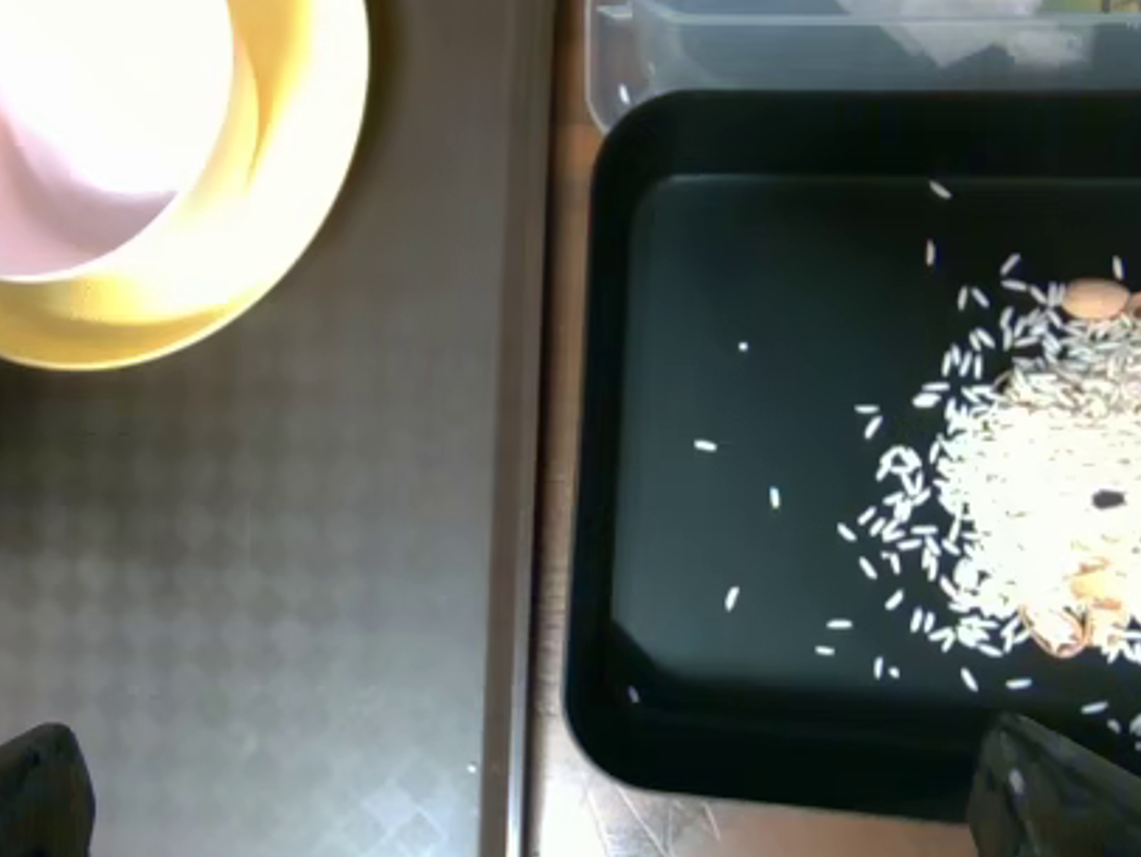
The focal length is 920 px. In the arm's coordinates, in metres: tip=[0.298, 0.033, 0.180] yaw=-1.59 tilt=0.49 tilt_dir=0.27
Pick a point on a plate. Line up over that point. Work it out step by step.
Plate: pixel (304, 26)
Spot straight below the gripper: (605, 604)
Offset right in the image ~ -0.094 m
Offset up in the image ~ 0.180 m
Image right, in the arm's axes = (cos(yaw), sin(yaw)) = (cos(-1.59), sin(-1.59)) = (-0.019, -1.000)
Image up, in the arm's axes = (-sin(yaw), cos(yaw)) = (1.000, -0.019)
Move = offset right * image right + offset up * image up = -0.094 * (-0.019, -1.000) + 0.180 * (1.000, -0.019) = (0.182, 0.091) m
New position = tip + move = (0.298, 0.033) + (0.182, 0.091) = (0.480, 0.124) m
Distance to move = sqrt(0.182**2 + 0.091**2) = 0.203 m
Lined up already (within 0.02 m)? 0.203 >= 0.02, so no
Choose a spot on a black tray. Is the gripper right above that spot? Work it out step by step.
Black tray: pixel (774, 209)
Spot straight below the gripper: (605, 604)
Offset right in the image ~ 0.051 m
Offset up in the image ~ 0.120 m
Image right, in the arm's axes = (cos(yaw), sin(yaw)) = (cos(-1.59), sin(-1.59)) = (-0.019, -1.000)
Image up, in the arm's axes = (-sin(yaw), cos(yaw)) = (1.000, -0.019)
Move = offset right * image right + offset up * image up = 0.051 * (-0.019, -1.000) + 0.120 * (1.000, -0.019) = (0.119, -0.053) m
New position = tip + move = (0.298, 0.033) + (0.119, -0.053) = (0.417, -0.020) m
Distance to move = sqrt(0.119**2 + (-0.053)**2) = 0.130 m
Lined up (within 0.02 m)? 0.130 >= 0.02, so no
